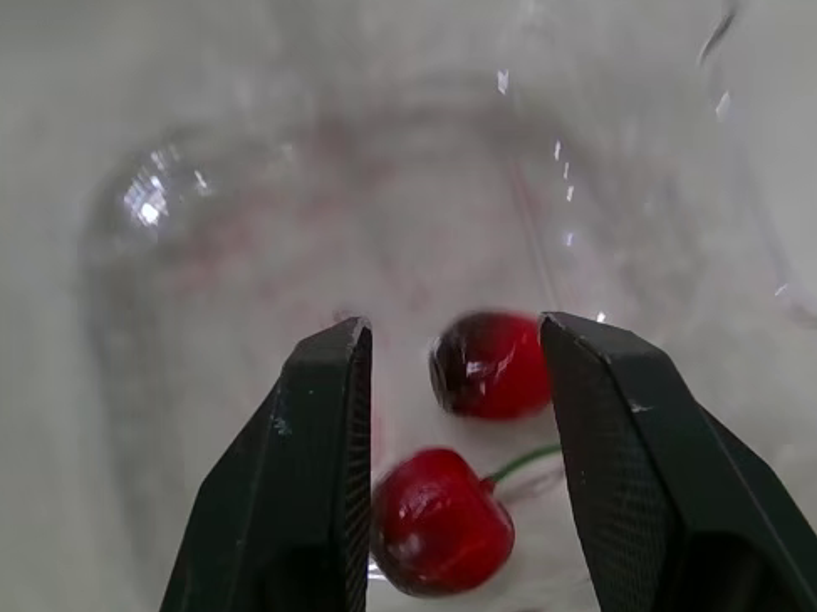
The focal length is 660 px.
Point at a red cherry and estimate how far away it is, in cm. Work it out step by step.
Position in the image: (442, 535)
Endpoints: (397, 465), (475, 587)
Span in pixels = sqrt((475 - 397)**2 + (587 - 465)**2) = 145 px
True span ~ 3.0 cm
Depth = focal length * true span / span in pixels = 660 * 3.0 / 145 = 13.7 cm
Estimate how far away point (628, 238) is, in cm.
18.2
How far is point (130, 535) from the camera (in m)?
0.161
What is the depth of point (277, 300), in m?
0.175
